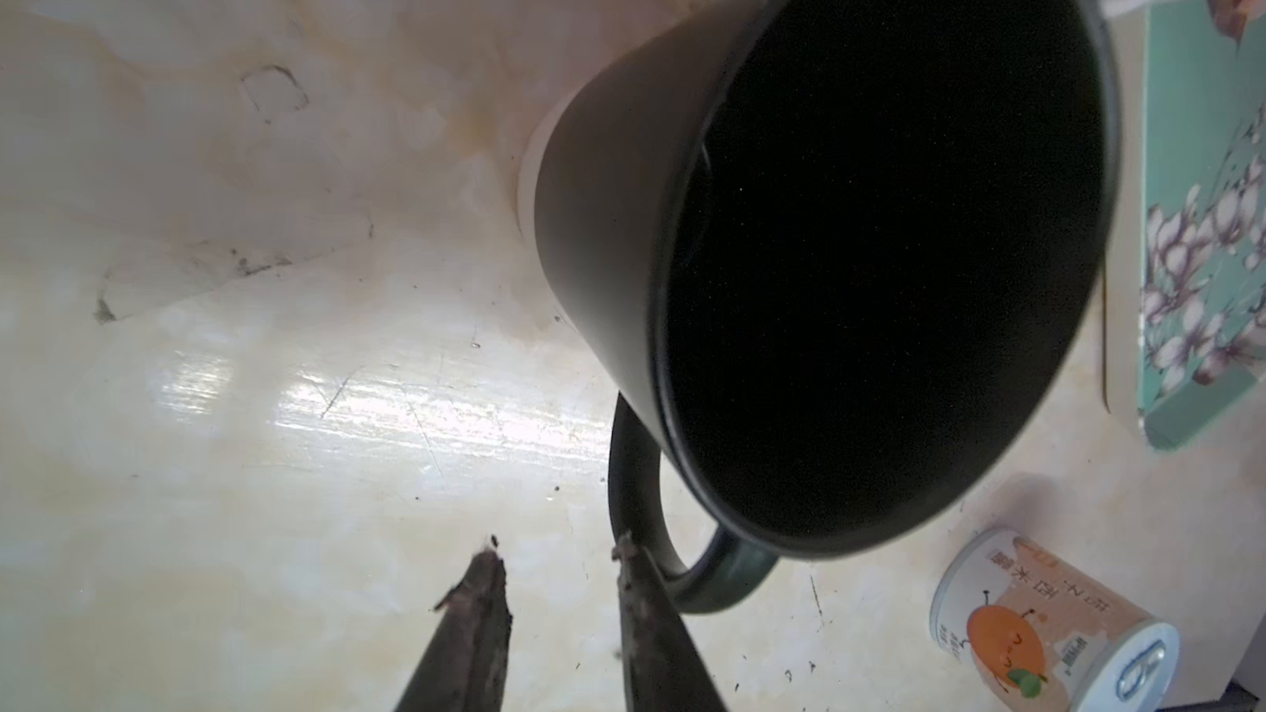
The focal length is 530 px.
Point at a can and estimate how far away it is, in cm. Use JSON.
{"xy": [1074, 655], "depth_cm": 23.1}
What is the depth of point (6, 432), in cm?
13.1
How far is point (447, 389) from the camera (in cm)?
16.6
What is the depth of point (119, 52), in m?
0.121
